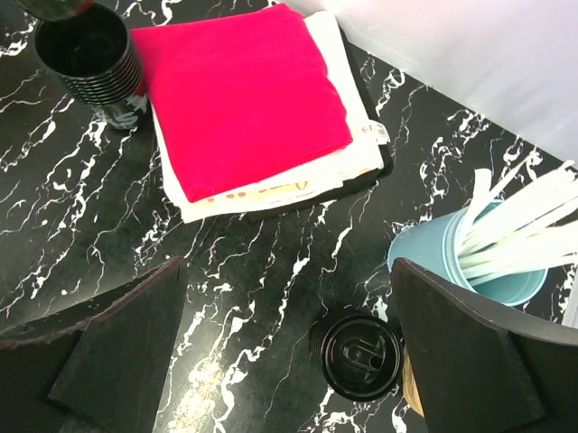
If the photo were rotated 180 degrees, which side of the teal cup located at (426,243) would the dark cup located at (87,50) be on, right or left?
right
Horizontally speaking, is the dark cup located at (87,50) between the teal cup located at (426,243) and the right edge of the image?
no
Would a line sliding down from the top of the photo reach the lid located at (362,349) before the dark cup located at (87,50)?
no
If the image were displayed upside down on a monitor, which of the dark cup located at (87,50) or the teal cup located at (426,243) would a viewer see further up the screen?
the teal cup
